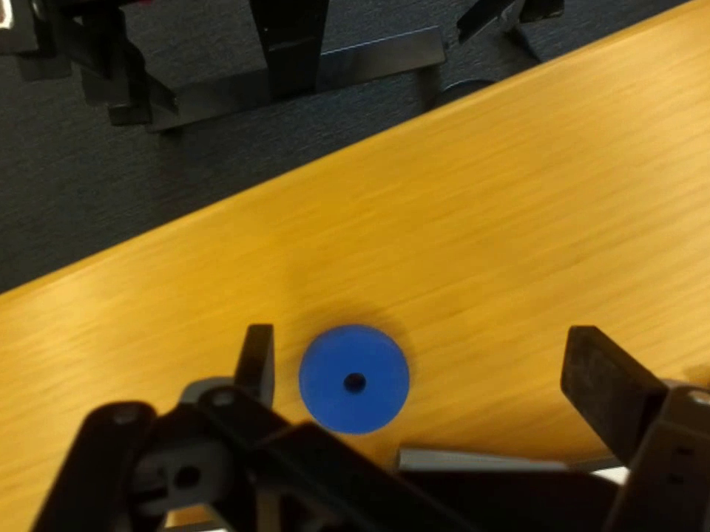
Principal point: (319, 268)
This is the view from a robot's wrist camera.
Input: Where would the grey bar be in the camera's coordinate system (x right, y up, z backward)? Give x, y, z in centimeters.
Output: [12.9, 42.1, -108.0]
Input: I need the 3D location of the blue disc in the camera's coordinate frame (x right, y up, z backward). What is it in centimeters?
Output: [0.3, -3.5, -17.5]
